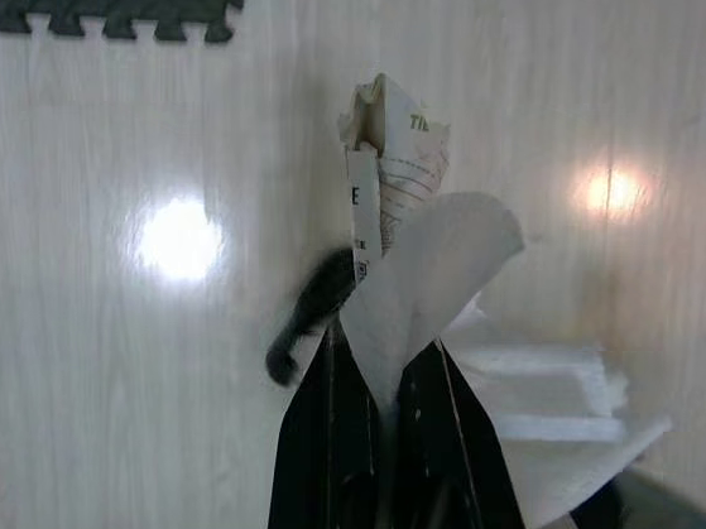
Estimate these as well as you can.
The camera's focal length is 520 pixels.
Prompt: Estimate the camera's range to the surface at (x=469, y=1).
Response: 63.0 centimeters

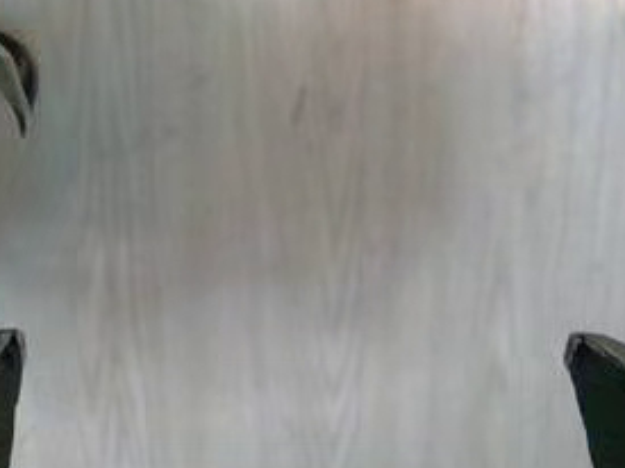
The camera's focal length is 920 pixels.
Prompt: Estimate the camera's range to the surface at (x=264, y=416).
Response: 70.1 centimeters

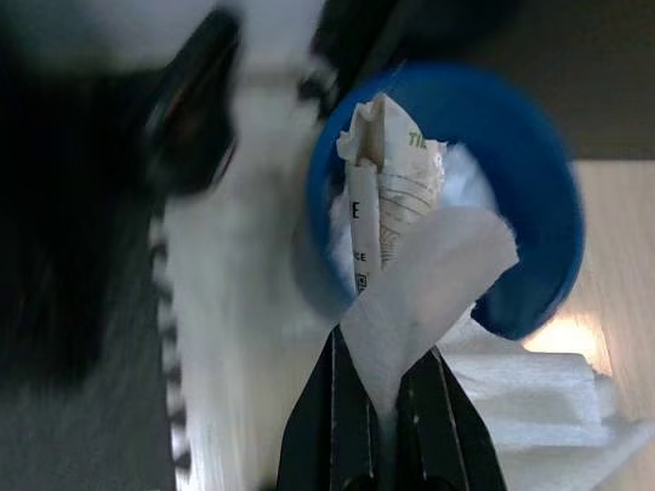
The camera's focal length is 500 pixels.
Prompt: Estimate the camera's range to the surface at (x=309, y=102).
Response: 73.1 centimeters

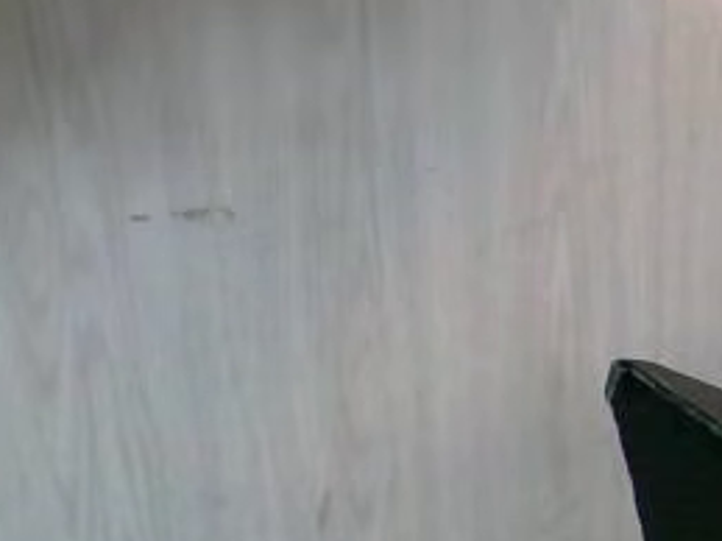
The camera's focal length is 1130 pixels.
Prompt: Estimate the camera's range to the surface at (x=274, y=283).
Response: 63.9 centimeters

